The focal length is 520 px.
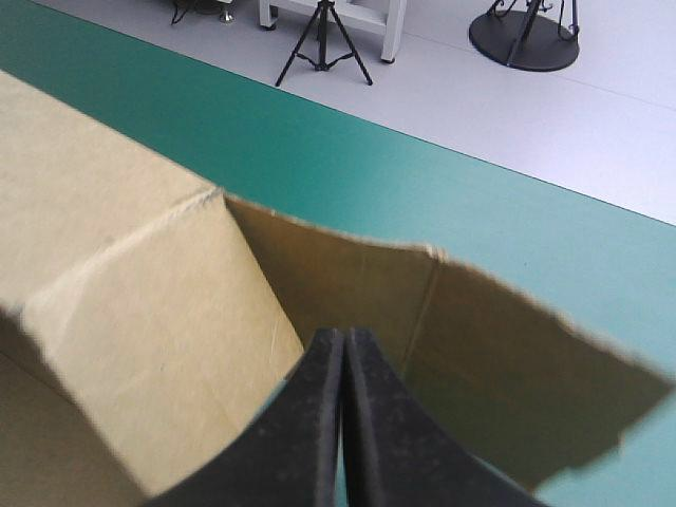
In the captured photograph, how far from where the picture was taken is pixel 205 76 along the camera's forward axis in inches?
28.74

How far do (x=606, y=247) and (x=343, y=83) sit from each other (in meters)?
1.504

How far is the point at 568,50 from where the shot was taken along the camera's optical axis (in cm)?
218.3

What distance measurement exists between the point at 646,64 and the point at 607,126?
1.708 feet

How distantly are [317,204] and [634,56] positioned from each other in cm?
219.2

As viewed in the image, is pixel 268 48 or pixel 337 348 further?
pixel 268 48

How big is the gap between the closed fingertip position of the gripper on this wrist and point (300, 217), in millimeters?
467

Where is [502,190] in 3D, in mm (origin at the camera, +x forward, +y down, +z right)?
(640, -47, 202)

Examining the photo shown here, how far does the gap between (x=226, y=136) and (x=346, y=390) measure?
59.2 cm

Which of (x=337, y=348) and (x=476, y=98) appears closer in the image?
(x=337, y=348)

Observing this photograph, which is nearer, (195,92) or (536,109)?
(195,92)

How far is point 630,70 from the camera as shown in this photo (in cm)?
216.4

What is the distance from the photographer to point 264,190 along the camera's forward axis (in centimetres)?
60.5

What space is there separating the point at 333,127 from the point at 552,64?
1735 millimetres

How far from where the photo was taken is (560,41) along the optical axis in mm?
2219

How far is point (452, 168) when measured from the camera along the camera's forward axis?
0.659 metres

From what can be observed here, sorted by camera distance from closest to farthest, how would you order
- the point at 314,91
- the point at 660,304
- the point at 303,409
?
the point at 303,409 < the point at 660,304 < the point at 314,91

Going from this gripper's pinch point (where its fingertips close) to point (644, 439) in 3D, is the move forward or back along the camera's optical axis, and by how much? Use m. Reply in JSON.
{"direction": "forward", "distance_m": 0.341}

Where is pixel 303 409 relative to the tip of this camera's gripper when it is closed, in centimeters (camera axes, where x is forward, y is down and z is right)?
(-3.9, -0.3, -0.7)

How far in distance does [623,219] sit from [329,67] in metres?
1.564

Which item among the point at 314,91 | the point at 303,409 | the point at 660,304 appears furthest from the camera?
the point at 314,91

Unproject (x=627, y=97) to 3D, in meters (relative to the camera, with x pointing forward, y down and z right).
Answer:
(2.038, -0.508, 1.125)

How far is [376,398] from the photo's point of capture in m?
0.087

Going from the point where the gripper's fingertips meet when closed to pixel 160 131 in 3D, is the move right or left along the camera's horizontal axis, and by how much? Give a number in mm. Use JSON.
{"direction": "left", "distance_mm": 220}

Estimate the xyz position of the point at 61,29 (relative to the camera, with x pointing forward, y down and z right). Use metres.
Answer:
(0.767, -0.291, -0.400)

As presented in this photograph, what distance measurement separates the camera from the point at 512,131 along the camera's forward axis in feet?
6.098

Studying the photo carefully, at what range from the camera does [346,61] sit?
205.2cm
